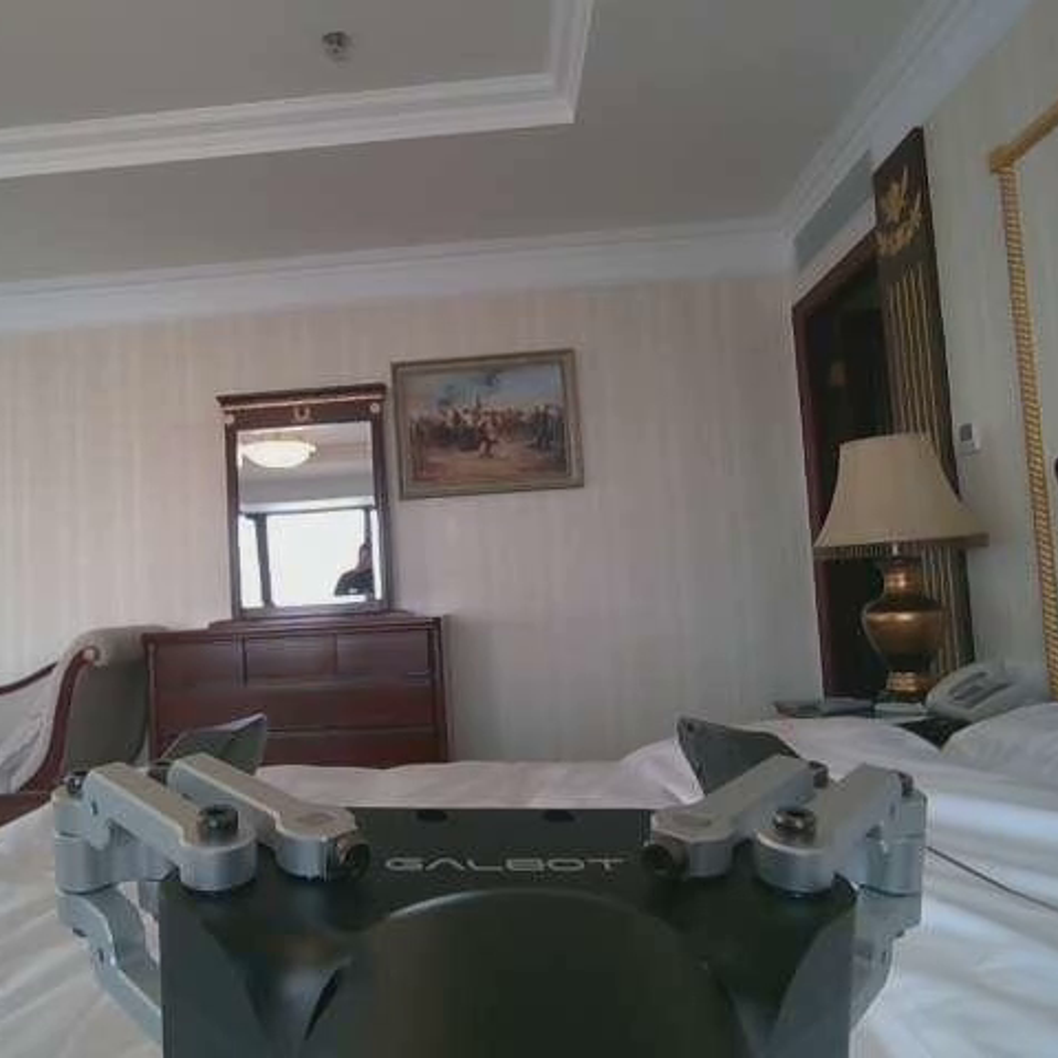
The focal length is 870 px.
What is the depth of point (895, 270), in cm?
266.1
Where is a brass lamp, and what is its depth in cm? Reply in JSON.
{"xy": [895, 501], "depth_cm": 225.4}
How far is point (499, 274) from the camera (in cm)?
375.9
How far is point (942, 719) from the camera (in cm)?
195.2
